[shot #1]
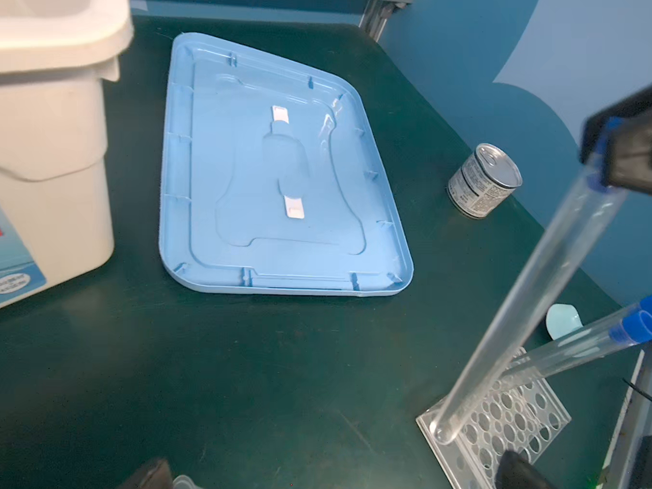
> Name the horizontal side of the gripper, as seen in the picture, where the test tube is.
right
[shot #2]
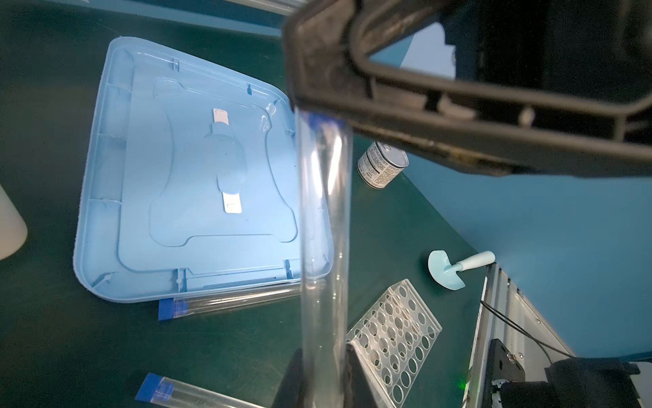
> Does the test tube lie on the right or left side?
left
